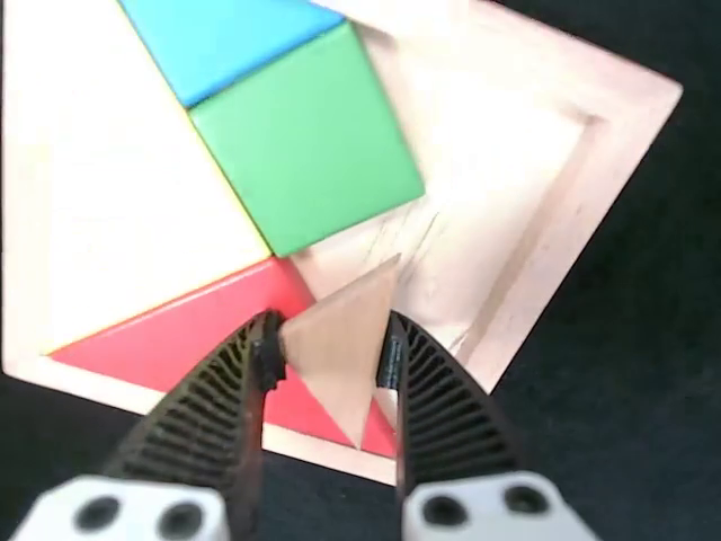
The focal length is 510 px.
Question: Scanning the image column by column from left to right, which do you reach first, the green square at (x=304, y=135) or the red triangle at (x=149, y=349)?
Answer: the red triangle

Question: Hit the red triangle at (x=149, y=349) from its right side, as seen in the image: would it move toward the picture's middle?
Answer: no

